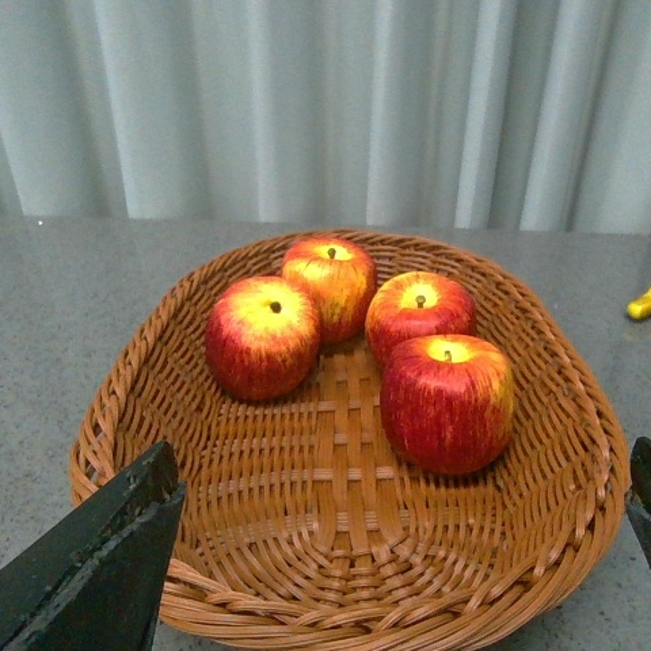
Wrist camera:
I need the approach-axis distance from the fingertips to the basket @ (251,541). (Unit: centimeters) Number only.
8.7

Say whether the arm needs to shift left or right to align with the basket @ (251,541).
left

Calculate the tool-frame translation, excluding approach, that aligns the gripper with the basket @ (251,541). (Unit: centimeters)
left: 5.1 / down: 13.4

